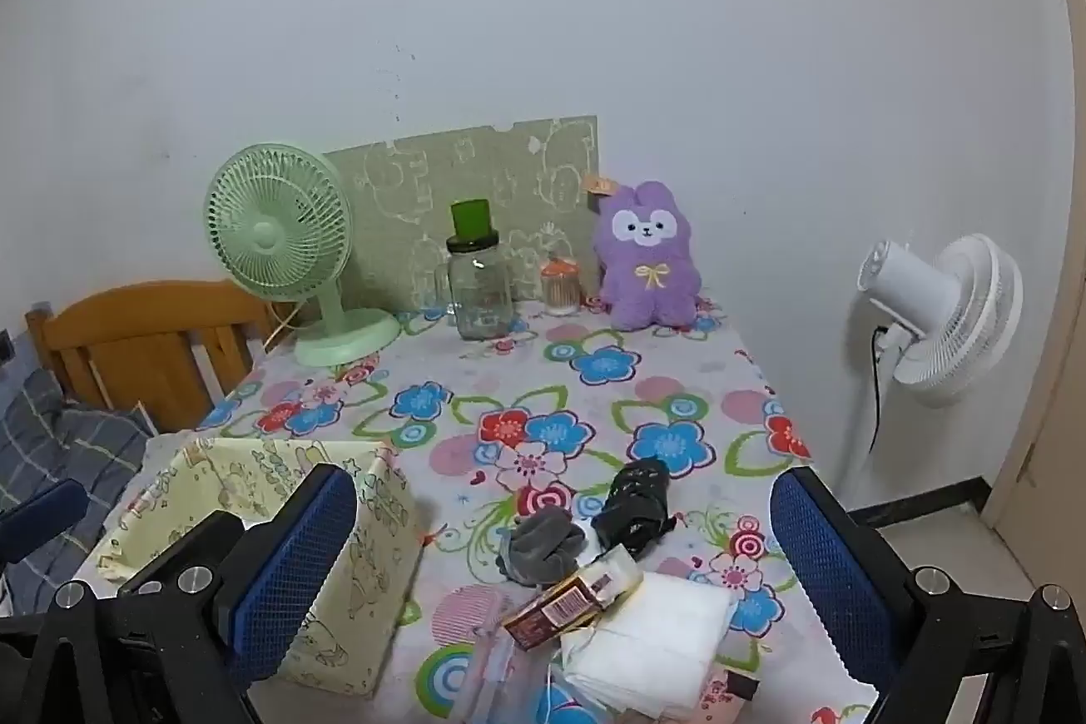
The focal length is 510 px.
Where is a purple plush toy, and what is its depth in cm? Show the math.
Location: (642, 238)
Endpoints: (601, 262), (689, 251)
Apparent size = √((689 − 601)² + (262 − 251)²) = 89 px
True size ≈ 12.4 cm
Depth = focal length × true size / apparent size = 510 × 12.4 / 89 = 71.1 cm
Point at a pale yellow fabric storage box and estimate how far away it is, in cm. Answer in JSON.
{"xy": [244, 478], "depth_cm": 35.1}
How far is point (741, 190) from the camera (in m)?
0.753
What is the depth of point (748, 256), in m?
0.796
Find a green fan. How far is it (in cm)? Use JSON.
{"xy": [276, 204], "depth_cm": 54.1}
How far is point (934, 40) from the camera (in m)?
0.616
